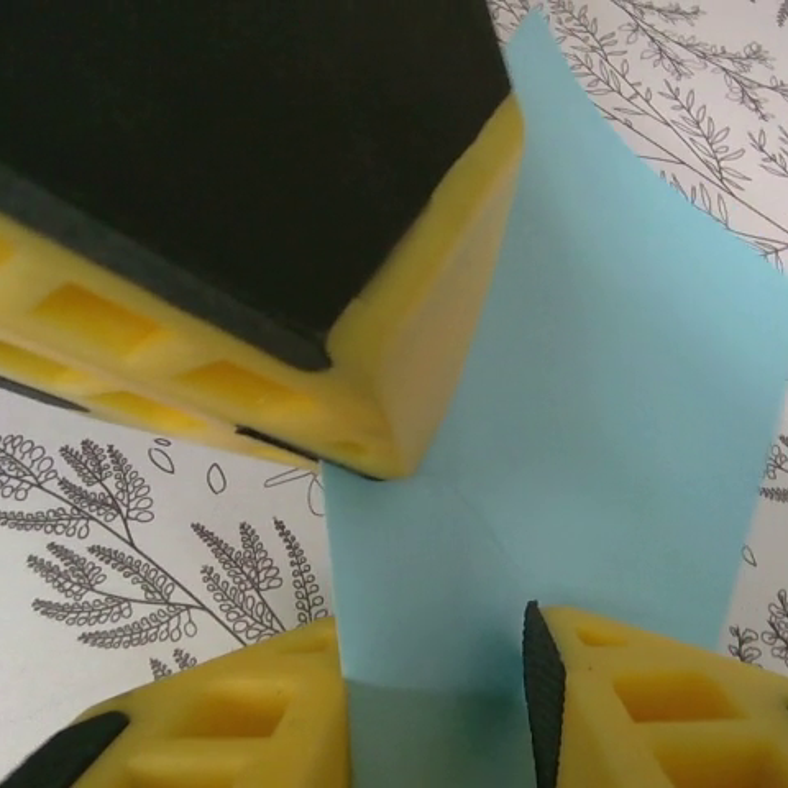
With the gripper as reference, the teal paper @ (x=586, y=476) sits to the right.
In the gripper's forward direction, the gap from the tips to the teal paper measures 1.2 inches.
